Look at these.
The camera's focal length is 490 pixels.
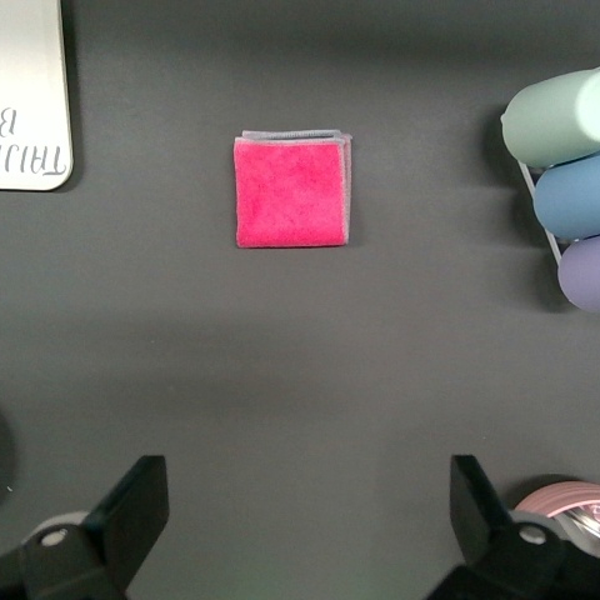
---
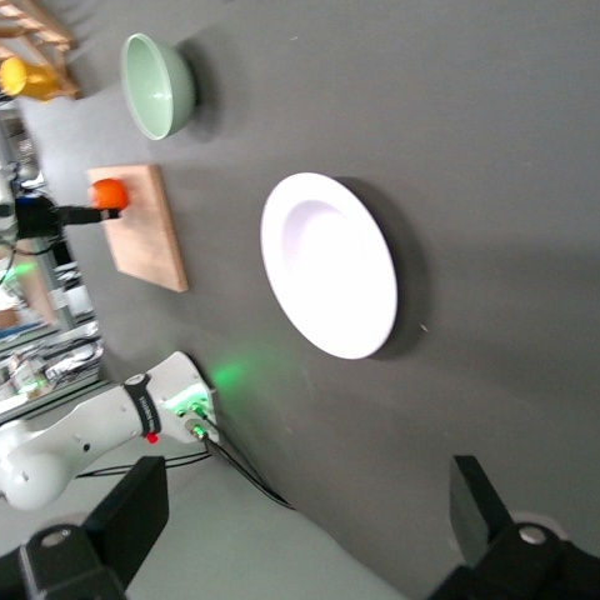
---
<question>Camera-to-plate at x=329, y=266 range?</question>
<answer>approximately 57.8 cm</answer>
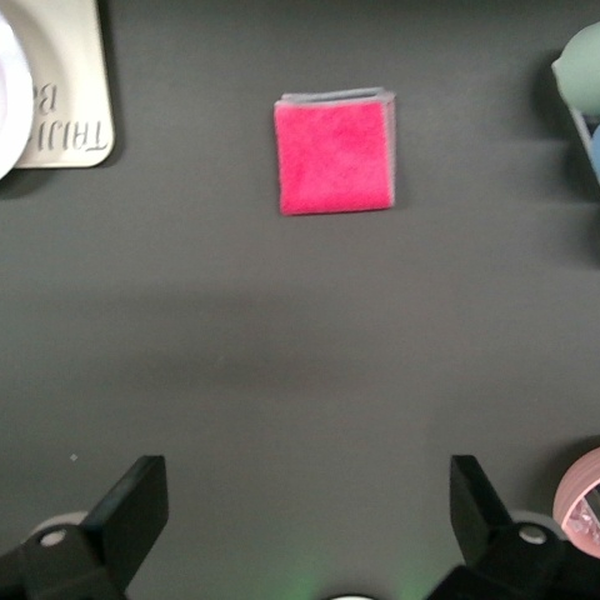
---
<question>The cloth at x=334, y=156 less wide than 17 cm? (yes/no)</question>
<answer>yes</answer>
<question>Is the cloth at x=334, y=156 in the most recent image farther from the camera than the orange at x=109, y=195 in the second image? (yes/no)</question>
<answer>no</answer>
